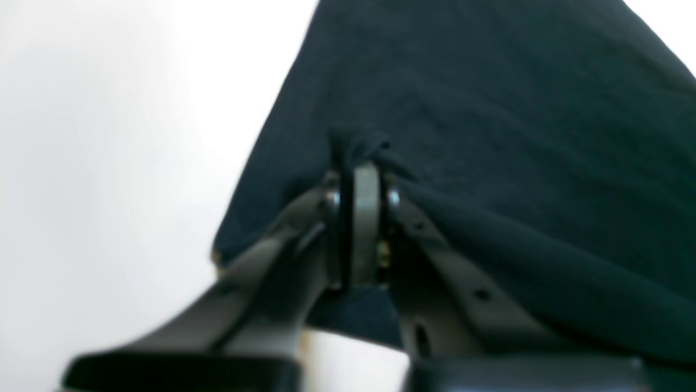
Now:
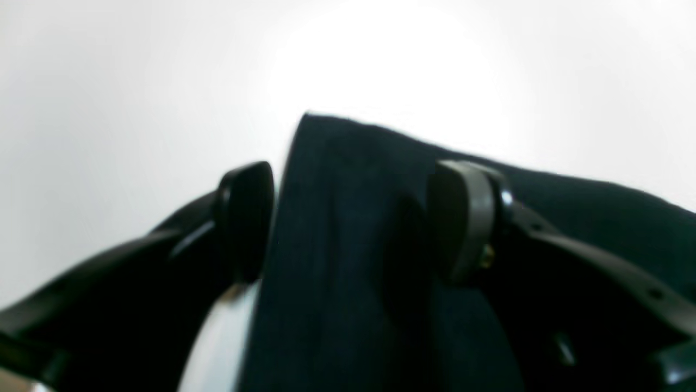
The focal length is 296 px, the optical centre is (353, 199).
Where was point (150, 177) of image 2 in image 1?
[121, 152]
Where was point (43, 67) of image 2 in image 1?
[45, 57]
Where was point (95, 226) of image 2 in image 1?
[77, 185]
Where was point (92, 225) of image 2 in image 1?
[74, 184]
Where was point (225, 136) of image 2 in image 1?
[184, 125]
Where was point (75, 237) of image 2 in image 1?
[61, 192]
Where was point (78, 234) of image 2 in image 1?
[63, 190]
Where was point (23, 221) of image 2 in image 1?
[22, 176]
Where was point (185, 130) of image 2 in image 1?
[151, 117]
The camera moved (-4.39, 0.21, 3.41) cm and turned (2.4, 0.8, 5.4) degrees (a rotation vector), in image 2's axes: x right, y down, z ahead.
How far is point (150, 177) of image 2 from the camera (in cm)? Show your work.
Same point in image 1: (121, 152)
Lens distortion: small
With the camera's turn undone = (121, 152) rotated by (-2.4, -0.8, -5.4) degrees = (112, 186)
Parallax in x = 112 - 150 = -38 px
Pixels from centre = 112 - 353 = -241 px
Depth = (focal length * move right - pixels from centre * move ahead) / parallax = (296 * (-4.39) - (-241) * 3.41) / (-38) = (-1299.44 - (-821.81)) / (-38) = -477.63 / (-38) = 12.6 cm
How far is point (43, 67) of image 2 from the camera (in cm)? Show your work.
Same point in image 1: (45, 57)
Lens distortion: too large to triangulate
Depth ≈ 12.3 cm
